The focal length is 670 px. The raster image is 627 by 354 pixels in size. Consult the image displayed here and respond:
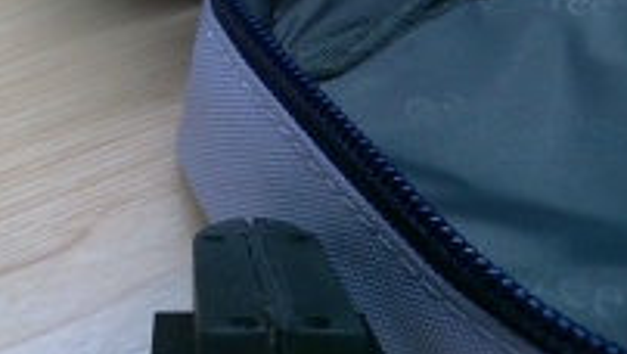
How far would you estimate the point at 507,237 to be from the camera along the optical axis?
0.387 ft

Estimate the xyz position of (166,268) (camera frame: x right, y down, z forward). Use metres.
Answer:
(-0.028, 0.017, 0.123)

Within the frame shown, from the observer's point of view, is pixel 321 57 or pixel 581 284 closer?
pixel 581 284

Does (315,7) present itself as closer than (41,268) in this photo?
No

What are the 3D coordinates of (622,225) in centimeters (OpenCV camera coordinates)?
(5.1, 0.9, 12.5)

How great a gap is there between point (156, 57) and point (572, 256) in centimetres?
9.7

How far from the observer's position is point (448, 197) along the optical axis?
0.12m

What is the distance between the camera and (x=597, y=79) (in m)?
0.16

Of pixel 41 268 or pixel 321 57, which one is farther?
pixel 321 57

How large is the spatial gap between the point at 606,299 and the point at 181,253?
71 millimetres

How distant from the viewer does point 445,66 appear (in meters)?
0.15

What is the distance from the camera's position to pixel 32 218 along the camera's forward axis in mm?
125

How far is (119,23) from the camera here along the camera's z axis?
0.16 metres

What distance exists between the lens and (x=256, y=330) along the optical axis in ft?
0.24

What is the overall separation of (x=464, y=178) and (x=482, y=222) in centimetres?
1.0

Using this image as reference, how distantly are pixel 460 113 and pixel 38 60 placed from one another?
94 mm

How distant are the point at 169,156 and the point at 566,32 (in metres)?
0.09

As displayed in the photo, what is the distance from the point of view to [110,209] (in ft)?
0.42

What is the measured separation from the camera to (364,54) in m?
0.15

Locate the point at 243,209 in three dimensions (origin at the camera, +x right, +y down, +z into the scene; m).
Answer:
(-0.011, 0.005, 0.105)
